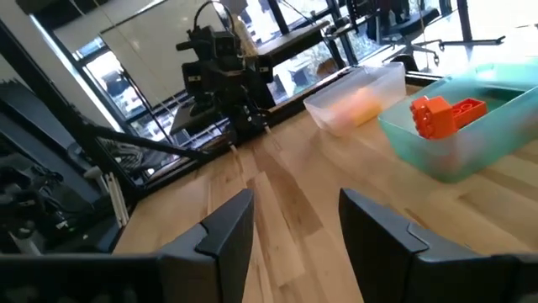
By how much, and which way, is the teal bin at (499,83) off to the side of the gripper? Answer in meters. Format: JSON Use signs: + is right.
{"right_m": 0.308}
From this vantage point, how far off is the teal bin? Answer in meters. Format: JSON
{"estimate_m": 0.384}
